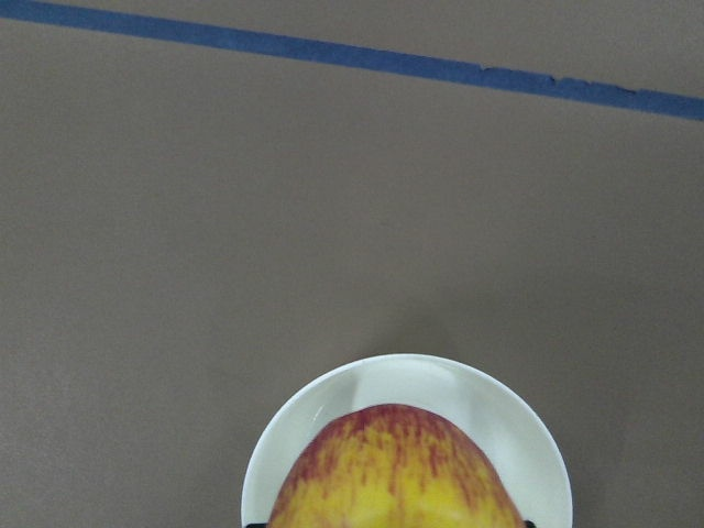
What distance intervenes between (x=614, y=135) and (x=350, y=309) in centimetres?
14.1

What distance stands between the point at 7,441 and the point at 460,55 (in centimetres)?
27.8

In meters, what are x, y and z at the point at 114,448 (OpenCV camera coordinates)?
(-0.112, 0.085, 0.240)

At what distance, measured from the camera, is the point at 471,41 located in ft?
0.749

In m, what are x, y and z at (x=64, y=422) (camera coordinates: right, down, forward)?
(-0.136, 0.074, 0.241)

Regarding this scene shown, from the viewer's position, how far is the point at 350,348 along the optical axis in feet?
0.771

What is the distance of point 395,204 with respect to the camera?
0.232m

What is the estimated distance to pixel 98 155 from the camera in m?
0.236

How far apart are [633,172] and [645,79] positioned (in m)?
0.041

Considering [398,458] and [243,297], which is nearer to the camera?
[398,458]

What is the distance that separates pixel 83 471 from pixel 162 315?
0.084 meters

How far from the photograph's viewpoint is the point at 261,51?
0.232 meters

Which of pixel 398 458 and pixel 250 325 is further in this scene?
pixel 250 325

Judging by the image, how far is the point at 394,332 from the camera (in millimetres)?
234

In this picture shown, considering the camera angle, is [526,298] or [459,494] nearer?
[459,494]

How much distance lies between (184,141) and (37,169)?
0.071 meters

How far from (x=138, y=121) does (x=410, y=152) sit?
0.413 ft

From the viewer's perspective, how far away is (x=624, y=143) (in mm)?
227

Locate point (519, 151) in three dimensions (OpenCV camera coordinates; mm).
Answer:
(75, -52, 229)

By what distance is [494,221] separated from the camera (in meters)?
0.231

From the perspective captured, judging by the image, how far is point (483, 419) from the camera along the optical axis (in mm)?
222
